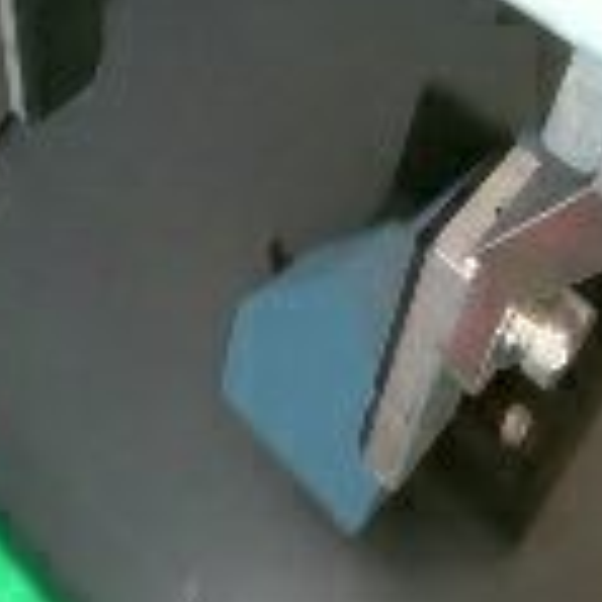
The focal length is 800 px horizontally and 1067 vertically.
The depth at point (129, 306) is 0.411 m.
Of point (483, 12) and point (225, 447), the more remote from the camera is point (483, 12).
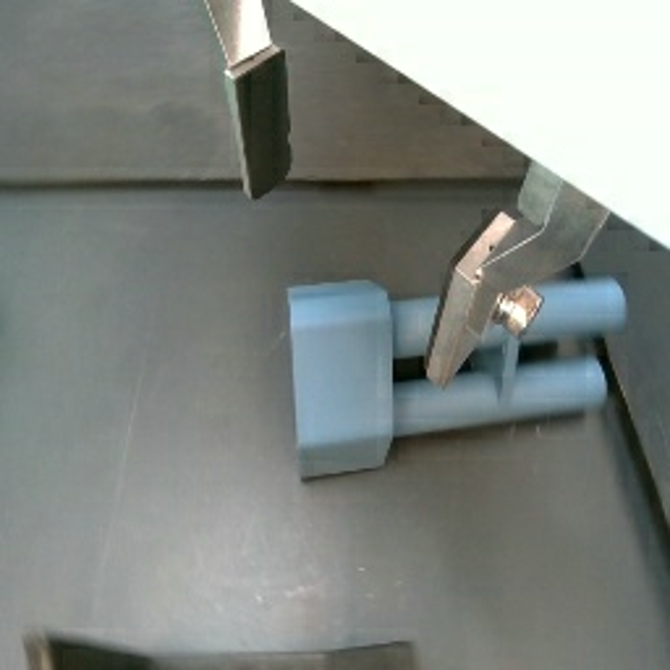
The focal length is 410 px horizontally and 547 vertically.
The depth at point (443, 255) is 0.253 m.
